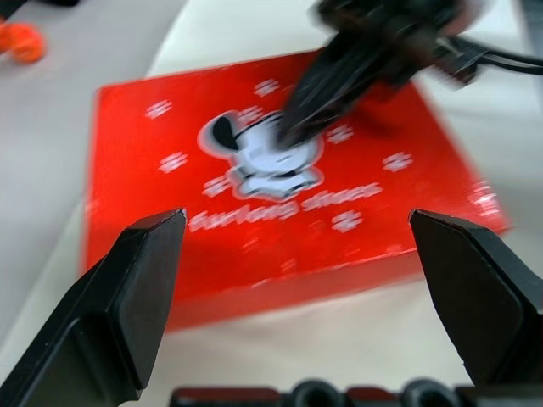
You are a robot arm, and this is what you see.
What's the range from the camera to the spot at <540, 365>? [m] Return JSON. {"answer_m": 0.060}
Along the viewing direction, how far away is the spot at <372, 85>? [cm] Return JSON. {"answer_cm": 16.7}
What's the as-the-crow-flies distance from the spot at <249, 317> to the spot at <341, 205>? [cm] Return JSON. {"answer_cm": 10.1}
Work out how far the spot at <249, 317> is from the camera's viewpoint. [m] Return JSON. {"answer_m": 0.219}
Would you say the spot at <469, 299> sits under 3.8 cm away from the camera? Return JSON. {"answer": false}
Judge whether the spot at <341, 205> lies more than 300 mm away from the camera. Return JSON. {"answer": false}
